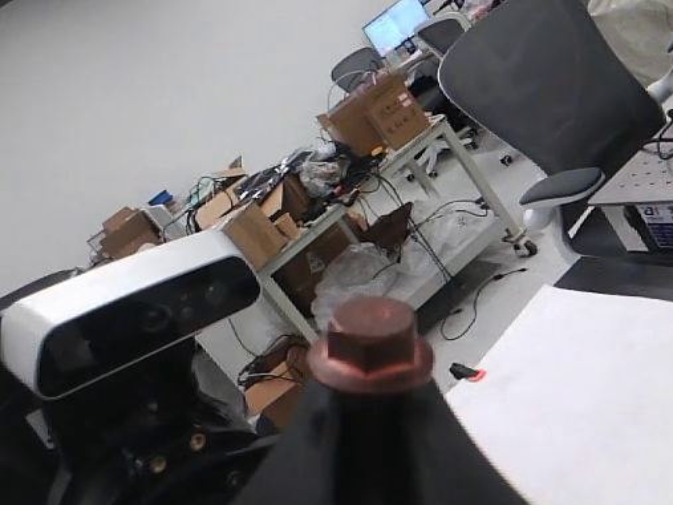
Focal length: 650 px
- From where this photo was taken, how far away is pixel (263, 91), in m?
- about 3.72 metres
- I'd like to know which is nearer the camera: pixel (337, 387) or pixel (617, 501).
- pixel (337, 387)
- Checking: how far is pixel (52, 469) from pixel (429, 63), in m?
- about 3.54 metres
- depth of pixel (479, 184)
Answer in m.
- about 2.61 metres
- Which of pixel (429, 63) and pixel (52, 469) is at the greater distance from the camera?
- pixel (429, 63)
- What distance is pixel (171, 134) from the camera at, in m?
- about 3.61 metres
